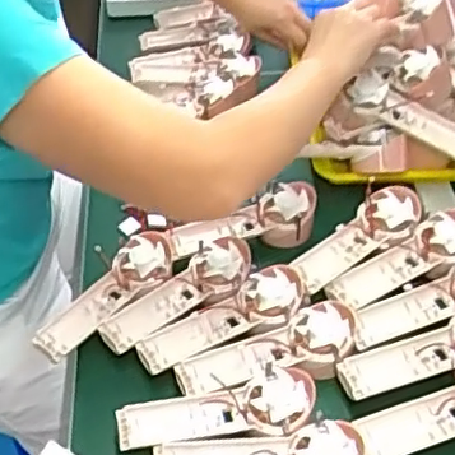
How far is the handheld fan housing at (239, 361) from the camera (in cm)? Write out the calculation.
Edge pixels: (180, 391), (359, 323)
Physical size ≈ 18.0 cm
Size in the image = √((359 - 180)² + (391 - 323)²) = 191 px
Focal length ≈ 770 px
Distance = focal length × physical size / size in the image = 770 × 18.0 / 191 = 72.6 cm
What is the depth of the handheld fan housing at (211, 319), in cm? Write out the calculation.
Edge pixels: (136, 352), (303, 283)
Physical size ≈ 17.8 cm
Size in the image = √((303 - 136)² + (352 - 283)²) = 181 px
Distance = focal length × physical size / size in the image = 770 × 17.8 / 181 = 75.7 cm
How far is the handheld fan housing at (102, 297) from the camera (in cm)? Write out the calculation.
Edge pixels: (49, 357), (168, 238)
Physical size ≈ 17.5 cm
Size in the image = √((168 - 49)² + (357 - 238)²) = 168 px
Distance = focal length × physical size / size in the image = 770 × 17.5 / 168 = 80.2 cm
